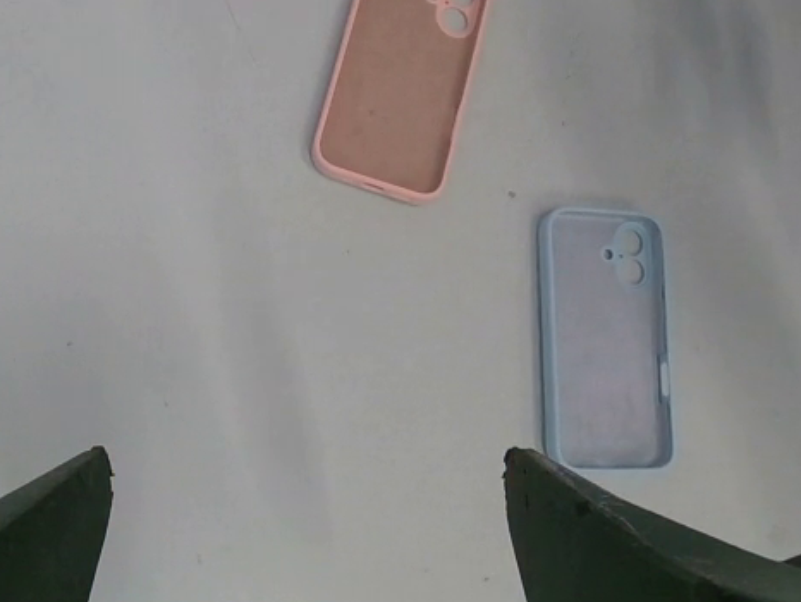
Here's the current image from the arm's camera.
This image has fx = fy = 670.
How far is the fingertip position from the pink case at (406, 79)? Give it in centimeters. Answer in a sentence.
The pink case at (406, 79) sits 30.1 cm from the gripper's fingertips.

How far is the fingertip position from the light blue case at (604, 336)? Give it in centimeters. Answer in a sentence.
The light blue case at (604, 336) sits 29.7 cm from the gripper's fingertips.

